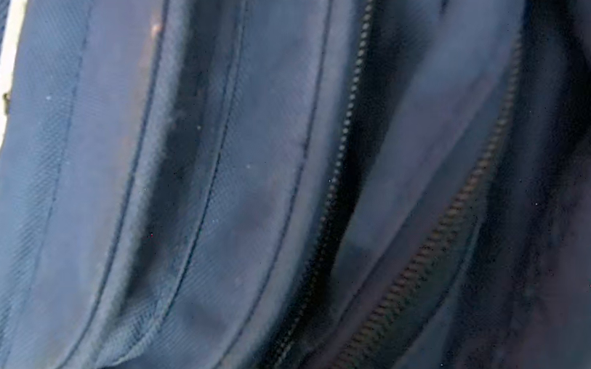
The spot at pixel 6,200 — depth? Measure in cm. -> 11.4 centimetres
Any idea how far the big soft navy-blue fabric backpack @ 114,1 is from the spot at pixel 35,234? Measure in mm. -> 54 millimetres
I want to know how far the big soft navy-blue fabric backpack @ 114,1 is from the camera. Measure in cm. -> 9.1 centimetres
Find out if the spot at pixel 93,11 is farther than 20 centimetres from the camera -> nope
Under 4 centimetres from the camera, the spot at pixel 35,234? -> nope
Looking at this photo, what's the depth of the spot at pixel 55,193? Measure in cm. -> 10.5 centimetres
